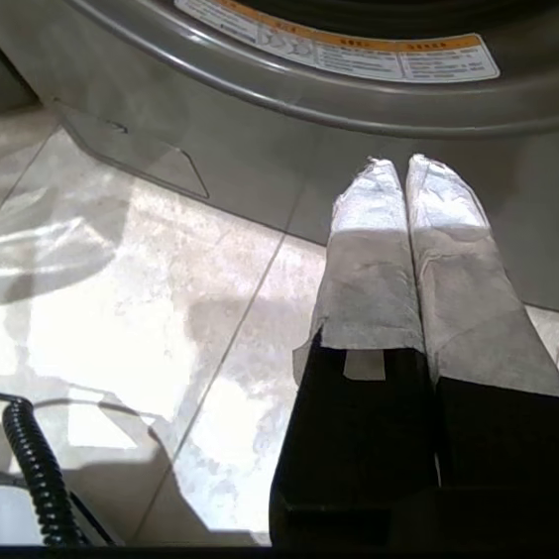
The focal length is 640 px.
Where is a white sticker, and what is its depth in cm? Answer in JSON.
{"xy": [451, 59], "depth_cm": 44.2}
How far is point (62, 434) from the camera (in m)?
0.69
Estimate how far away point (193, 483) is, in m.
0.67
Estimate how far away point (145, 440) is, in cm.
68.9
